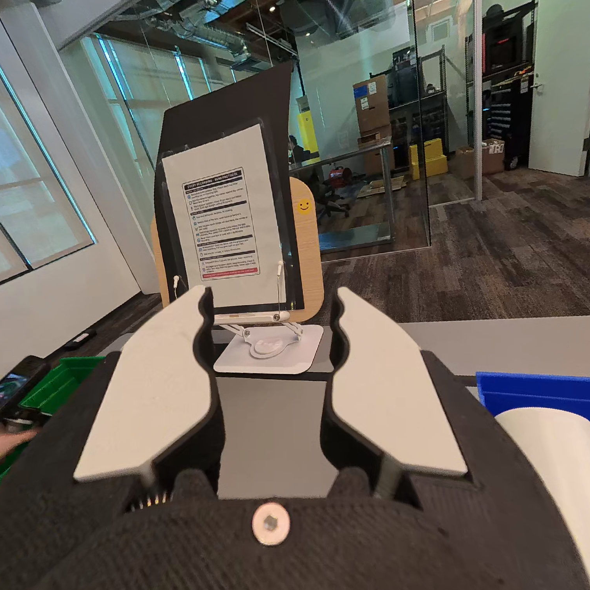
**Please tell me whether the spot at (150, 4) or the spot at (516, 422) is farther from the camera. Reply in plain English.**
Between the spot at (150, 4) and the spot at (516, 422), the more distant from the lens is the spot at (150, 4).

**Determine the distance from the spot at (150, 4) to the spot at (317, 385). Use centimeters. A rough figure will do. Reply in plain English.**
The 3D distance between the spot at (150, 4) and the spot at (317, 385) comes to 428 centimetres.

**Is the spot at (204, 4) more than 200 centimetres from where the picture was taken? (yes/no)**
yes

